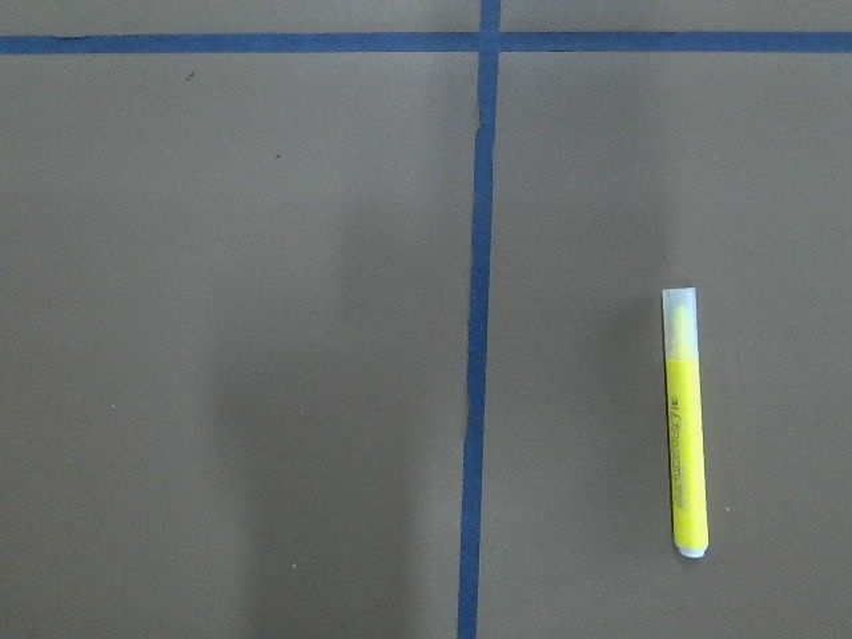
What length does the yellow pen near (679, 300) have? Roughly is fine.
~13 centimetres.
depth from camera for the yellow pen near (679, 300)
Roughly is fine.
~31 centimetres.
